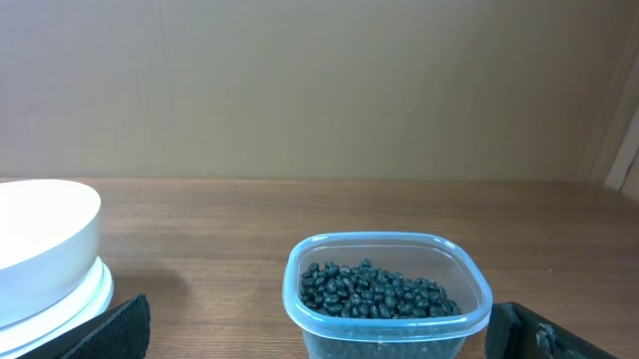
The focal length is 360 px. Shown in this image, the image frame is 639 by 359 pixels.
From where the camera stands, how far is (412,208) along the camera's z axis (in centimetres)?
54.5

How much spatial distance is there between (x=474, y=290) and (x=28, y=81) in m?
0.691

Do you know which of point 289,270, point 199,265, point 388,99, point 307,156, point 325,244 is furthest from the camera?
point 307,156

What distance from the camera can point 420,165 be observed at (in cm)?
63.9

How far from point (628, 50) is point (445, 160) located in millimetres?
324

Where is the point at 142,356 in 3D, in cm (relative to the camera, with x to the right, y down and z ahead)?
(-4.6, 4.6, 9.2)

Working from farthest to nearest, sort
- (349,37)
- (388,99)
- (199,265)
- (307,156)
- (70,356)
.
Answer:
(307,156), (388,99), (349,37), (199,265), (70,356)

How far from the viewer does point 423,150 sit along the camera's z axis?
62.7 centimetres

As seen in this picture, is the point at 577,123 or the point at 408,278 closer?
the point at 408,278

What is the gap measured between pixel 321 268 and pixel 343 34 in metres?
0.371

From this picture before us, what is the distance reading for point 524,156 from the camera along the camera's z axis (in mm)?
635

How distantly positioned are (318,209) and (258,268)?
155 millimetres

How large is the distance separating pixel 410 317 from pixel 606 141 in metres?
0.585

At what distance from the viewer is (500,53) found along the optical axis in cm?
56.1

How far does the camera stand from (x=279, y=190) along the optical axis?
0.596 m

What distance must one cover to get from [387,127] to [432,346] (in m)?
0.409

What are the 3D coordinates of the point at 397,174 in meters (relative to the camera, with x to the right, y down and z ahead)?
(0.139, -0.009, 0.646)

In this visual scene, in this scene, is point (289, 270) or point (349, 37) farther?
point (349, 37)

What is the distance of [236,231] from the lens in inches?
18.85

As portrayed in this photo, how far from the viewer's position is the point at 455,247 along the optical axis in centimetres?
32.3

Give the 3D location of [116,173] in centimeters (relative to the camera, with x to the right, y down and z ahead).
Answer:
(-35.6, -1.1, 63.4)

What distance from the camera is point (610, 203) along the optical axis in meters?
0.574

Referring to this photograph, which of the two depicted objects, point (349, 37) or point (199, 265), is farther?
point (349, 37)
